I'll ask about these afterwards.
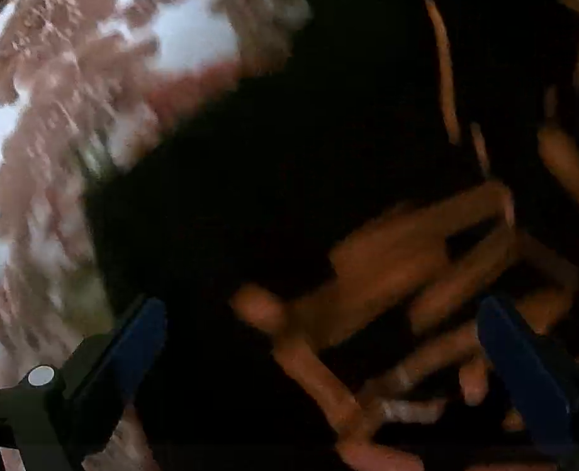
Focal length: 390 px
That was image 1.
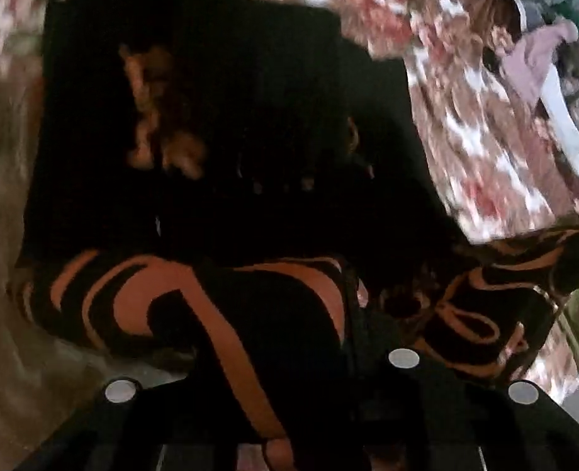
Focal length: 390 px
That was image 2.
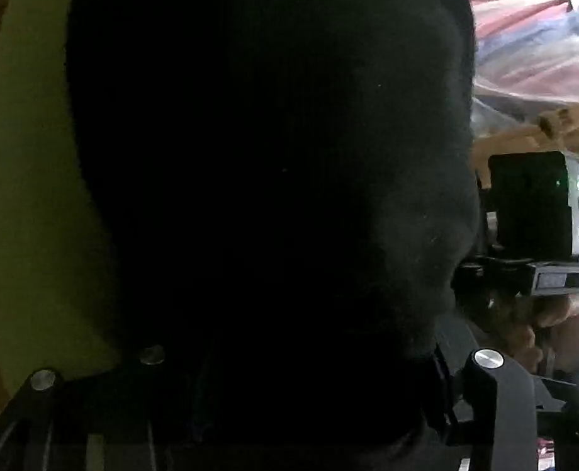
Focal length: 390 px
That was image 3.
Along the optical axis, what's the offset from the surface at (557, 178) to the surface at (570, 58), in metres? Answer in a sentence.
Relative to the surface at (557, 178), the surface at (570, 58) is further back by 1.178 meters.
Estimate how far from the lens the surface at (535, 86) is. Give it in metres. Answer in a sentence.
The photo places the surface at (535, 86) at a depth of 1.533 meters.
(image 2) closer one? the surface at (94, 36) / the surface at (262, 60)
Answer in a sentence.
Checking the surface at (94, 36) against the surface at (262, 60), the one with less depth is the surface at (94, 36).
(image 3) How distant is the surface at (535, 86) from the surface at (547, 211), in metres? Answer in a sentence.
Measured point to point, the surface at (547, 211) and the surface at (535, 86) are 1.793 meters apart.
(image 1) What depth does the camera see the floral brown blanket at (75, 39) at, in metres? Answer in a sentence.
The floral brown blanket at (75, 39) sits 0.316 meters from the camera.
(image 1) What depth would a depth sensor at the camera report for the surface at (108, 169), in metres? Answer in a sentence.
The estimated depth of the surface at (108, 169) from the camera is 0.242 meters.
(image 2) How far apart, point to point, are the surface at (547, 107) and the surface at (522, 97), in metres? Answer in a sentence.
The real-world distance between the surface at (547, 107) and the surface at (522, 97) is approximately 0.108 meters.
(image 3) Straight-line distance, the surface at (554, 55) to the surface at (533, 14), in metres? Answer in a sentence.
The segment joining the surface at (554, 55) and the surface at (533, 14) has a length of 0.287 meters.
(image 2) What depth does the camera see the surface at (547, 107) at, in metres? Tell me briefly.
The surface at (547, 107) is at a depth of 0.961 meters.
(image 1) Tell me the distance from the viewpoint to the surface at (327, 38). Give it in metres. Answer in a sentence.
Seen from the camera, the surface at (327, 38) lies at a depth of 0.211 meters.
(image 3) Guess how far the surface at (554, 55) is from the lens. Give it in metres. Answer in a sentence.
The range from the camera to the surface at (554, 55) is 1.469 meters.
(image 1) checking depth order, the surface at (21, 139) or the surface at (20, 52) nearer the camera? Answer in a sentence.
Comparing how far the surface at (21, 139) and the surface at (20, 52) are from the camera, the nearer is the surface at (21, 139).
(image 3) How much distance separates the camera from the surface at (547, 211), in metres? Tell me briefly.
The depth of the surface at (547, 211) is 0.242 meters.
